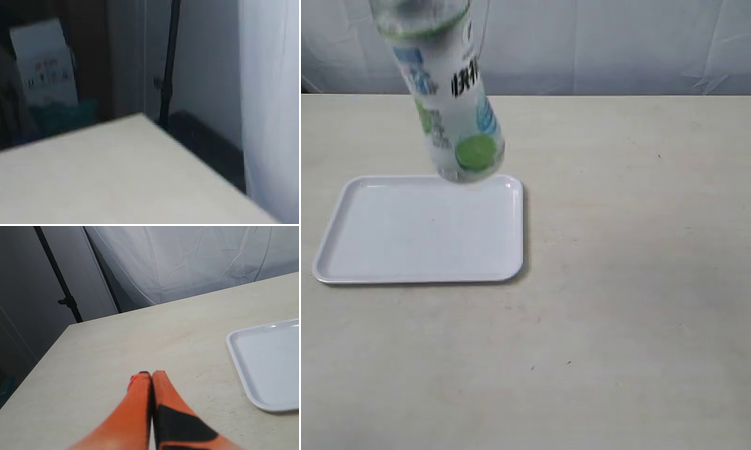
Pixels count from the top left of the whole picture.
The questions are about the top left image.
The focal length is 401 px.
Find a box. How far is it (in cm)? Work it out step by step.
Pixel: (43, 63)
Endpoints: (19, 72), (74, 59)
Span in the image = √((74 - 19)² + (72 - 59)²) = 57 px
Real span ≈ 21.4 cm
Depth = focal length × real span / span in the image = 401 × 21.4 / 57 = 150.6 cm
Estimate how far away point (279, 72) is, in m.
0.676
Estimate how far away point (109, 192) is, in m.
0.728
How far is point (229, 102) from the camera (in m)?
1.201
